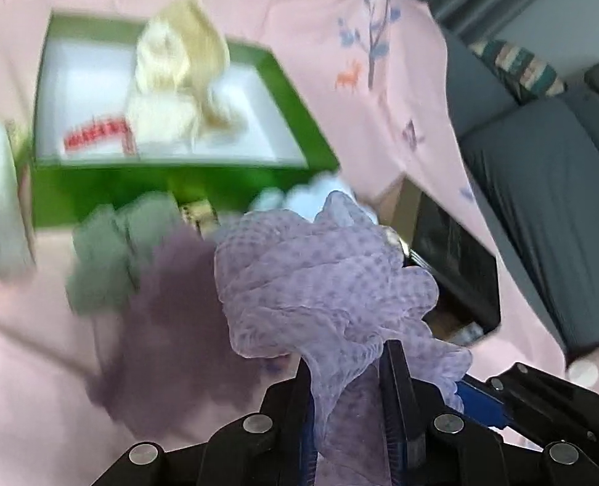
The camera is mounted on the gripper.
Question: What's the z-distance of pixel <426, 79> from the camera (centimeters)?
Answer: 69.6 cm

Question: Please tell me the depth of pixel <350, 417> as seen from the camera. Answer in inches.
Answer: 4.1 in

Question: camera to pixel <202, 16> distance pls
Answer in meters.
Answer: 0.328 m

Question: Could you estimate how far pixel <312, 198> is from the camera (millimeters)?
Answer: 285 mm

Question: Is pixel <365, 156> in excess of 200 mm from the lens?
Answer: yes

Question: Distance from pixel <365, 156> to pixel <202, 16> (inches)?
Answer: 12.2 in

